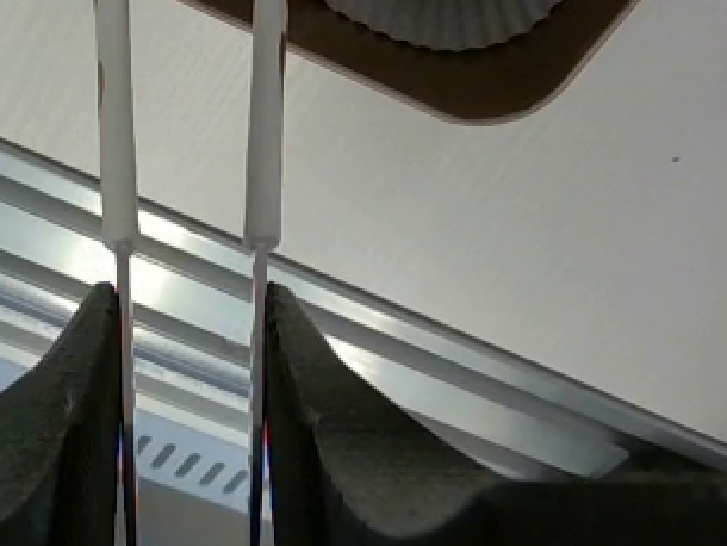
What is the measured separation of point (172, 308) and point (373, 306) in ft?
0.227

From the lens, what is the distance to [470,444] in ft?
1.263

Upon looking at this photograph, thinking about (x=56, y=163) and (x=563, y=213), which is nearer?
(x=56, y=163)

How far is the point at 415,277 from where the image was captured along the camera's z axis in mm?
322

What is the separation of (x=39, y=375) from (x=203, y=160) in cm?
18.8

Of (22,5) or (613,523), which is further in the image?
(22,5)

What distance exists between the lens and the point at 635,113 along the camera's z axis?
0.930ft

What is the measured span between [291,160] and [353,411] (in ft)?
0.646

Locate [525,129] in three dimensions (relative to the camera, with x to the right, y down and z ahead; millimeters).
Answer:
(47, -43, 285)

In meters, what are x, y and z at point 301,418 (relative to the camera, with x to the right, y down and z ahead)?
(-0.007, 0.014, 0.096)

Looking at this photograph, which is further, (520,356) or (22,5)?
(520,356)

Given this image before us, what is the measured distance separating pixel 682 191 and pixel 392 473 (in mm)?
248

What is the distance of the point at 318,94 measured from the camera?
0.270m

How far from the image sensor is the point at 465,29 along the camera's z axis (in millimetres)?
230

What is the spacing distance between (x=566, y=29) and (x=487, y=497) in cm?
18.7

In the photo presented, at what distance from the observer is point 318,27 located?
0.210m

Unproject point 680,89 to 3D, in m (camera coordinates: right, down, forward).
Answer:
(0.089, -0.053, 0.279)

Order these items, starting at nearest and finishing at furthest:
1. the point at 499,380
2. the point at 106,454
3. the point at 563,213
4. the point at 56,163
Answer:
the point at 106,454 < the point at 56,163 < the point at 563,213 < the point at 499,380

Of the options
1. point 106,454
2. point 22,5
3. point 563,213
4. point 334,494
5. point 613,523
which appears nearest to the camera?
point 613,523

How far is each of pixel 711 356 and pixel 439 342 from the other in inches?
3.78

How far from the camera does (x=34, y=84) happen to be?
0.258 meters

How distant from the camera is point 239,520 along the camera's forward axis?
406 millimetres

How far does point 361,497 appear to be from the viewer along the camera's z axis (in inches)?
2.82
